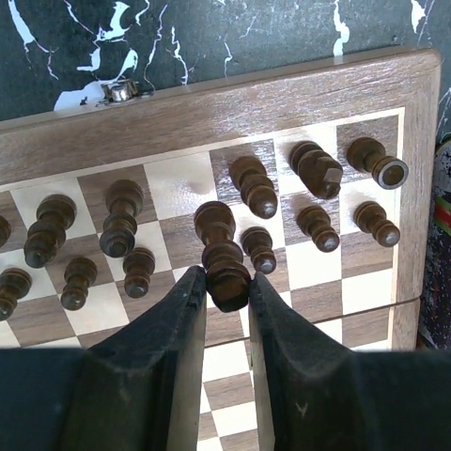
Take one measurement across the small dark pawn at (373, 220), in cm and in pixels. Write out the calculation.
Actual size ≈ 2.8 cm
Edges: (359, 206), (397, 244)
Apparent size = sqrt((397 - 359)^2 + (244 - 206)^2) = 54 px
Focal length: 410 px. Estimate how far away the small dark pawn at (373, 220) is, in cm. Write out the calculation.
Distance = focal length * actual size / apparent size = 410 * 2.8 / 54 = 21.3 cm
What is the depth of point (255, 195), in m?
0.162
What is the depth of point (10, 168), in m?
0.178
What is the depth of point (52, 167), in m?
0.180
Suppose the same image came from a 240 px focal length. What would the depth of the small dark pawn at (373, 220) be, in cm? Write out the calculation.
Distance = focal length * actual size / apparent size = 240 * 2.8 / 54 = 12.4 cm
